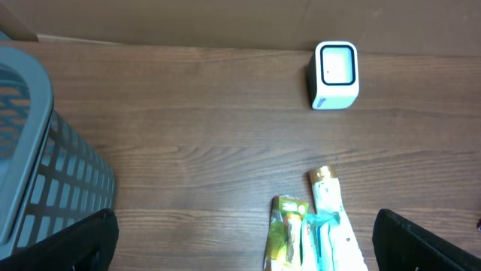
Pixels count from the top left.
[request] How far is the grey basket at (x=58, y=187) from where the fingertips are? Answer in a sentence.
[reply] The gap is 26.0 cm.
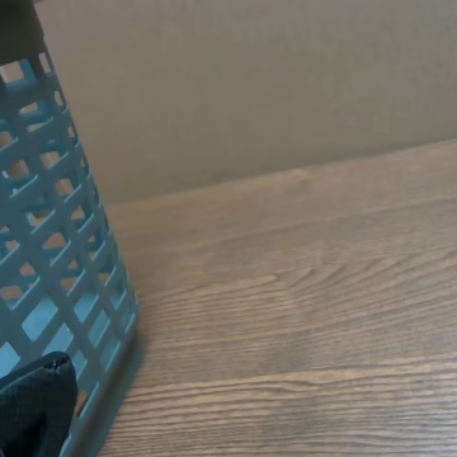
[request] How far is the grey basket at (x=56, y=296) from where the fingertips are? Answer in a sentence.
[reply] The gap is 21.1 cm.
